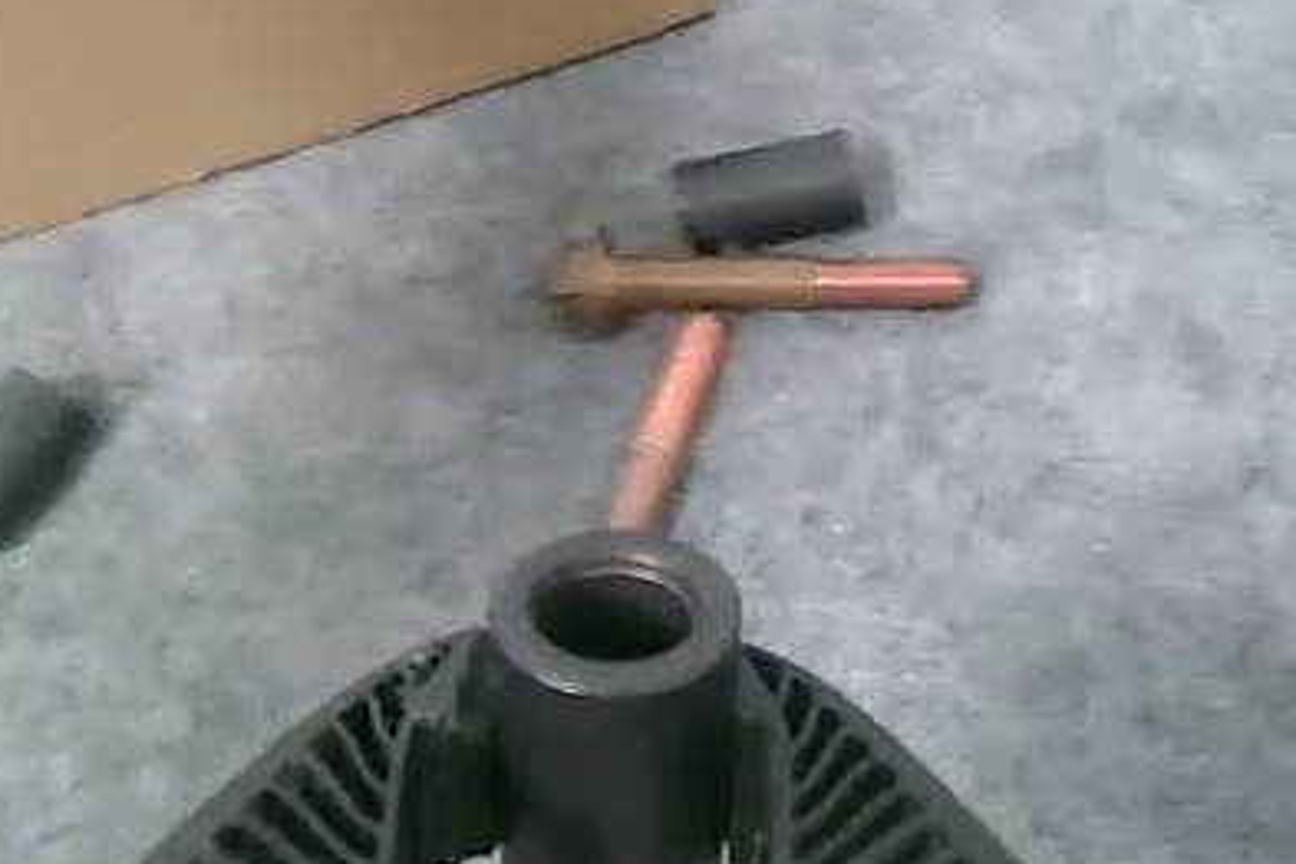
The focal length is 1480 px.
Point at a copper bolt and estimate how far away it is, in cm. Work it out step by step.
Pixel: (601, 285)
Edges: (552, 288), (971, 288)
Size in pixels = 971 - 552 = 419 px
Actual size ~ 7.5 cm
Depth = focal length * actual size / size in pixels = 1480 * 7.5 / 419 = 26.5 cm
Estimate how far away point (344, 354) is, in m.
0.291
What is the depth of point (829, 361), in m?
0.269
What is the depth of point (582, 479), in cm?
26.7
